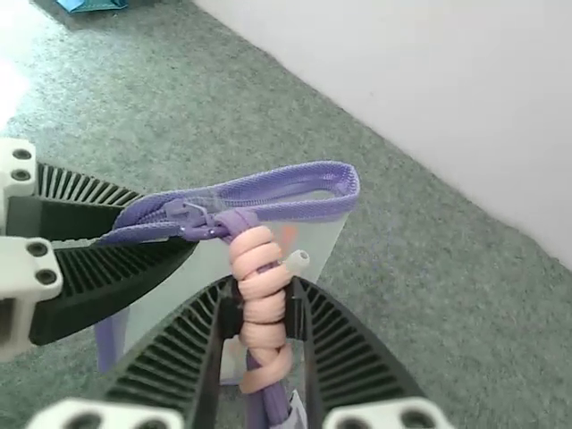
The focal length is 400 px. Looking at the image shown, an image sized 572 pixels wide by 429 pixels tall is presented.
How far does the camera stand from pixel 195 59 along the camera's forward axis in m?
0.532

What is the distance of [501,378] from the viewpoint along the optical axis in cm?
39.6

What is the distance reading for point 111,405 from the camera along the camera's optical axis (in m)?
0.074

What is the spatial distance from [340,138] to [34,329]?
446 mm

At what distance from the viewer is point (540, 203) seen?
478 mm

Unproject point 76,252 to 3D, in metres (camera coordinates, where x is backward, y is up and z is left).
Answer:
(-0.143, -0.013, 0.077)

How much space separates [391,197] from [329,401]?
0.429m

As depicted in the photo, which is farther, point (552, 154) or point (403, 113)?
point (403, 113)

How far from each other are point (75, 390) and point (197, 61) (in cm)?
40.6

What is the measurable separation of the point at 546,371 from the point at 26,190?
1.563ft

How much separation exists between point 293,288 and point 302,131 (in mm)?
412

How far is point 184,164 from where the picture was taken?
17.25 inches

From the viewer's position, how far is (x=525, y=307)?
1.478 feet

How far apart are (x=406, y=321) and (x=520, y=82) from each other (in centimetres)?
26.9

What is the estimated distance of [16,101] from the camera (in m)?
0.426

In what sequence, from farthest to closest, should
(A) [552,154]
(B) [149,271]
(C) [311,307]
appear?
(A) [552,154] > (B) [149,271] > (C) [311,307]

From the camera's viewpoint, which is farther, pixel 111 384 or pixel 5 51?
pixel 5 51

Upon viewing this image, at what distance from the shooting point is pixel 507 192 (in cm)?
49.3

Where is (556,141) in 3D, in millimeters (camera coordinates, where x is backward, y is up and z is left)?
(-427, 78, -276)

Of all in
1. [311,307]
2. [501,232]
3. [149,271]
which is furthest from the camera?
[501,232]

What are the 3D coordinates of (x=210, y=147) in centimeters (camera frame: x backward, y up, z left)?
(-46.0, 7.8, 9.7)

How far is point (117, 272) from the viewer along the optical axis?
146mm

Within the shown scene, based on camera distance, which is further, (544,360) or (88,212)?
(544,360)
